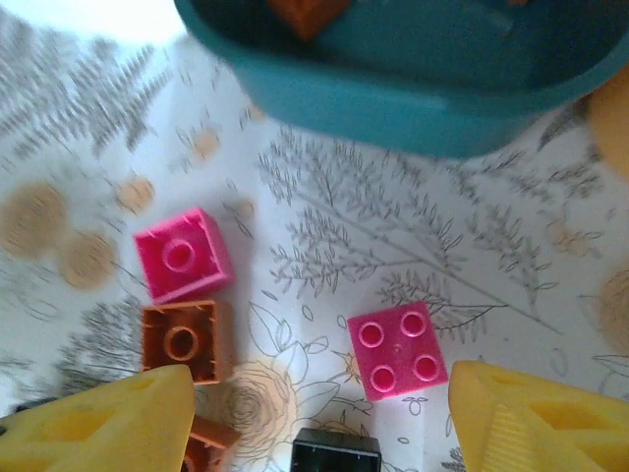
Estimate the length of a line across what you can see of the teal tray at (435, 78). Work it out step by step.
Physical size ≈ 12.5 cm
Edges: (238, 78), (607, 78)
Size in pixels = 607 - 238 = 369 px
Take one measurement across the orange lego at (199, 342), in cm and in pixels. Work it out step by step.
Physical size ≈ 3.5 cm
Edges: (142, 342), (232, 342)
Size in pixels = 232 - 142 = 90 px
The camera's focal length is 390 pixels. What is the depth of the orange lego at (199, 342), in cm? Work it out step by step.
Depth = focal length * physical size / size in pixels = 390 * 3.5 / 90 = 15.2 cm
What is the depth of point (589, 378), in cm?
15.3
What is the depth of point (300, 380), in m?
0.164
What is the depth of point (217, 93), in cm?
20.2
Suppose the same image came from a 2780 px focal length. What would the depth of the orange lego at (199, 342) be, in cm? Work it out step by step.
Depth = focal length * physical size / size in pixels = 2780 * 3.5 / 90 = 108.1 cm
